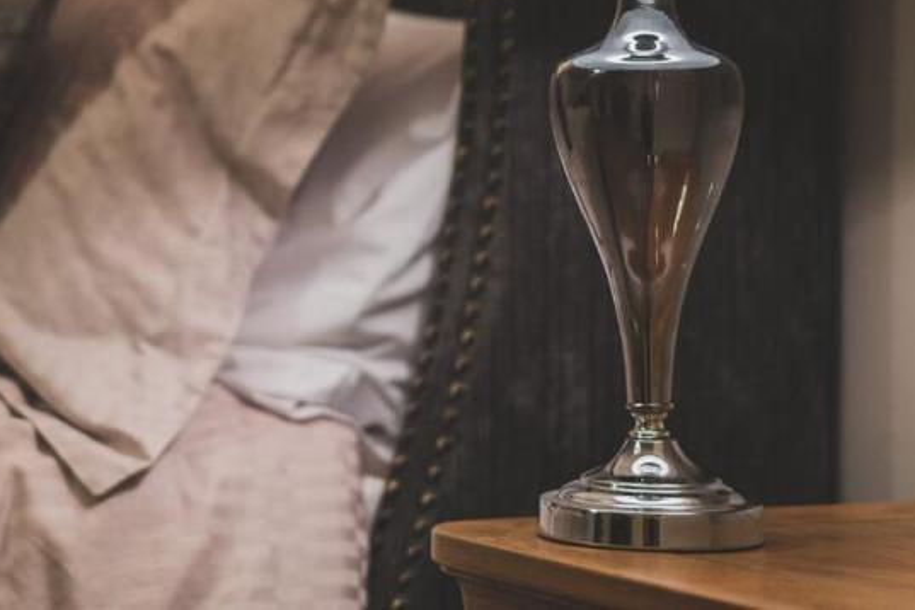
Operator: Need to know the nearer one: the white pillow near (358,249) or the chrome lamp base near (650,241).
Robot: The chrome lamp base
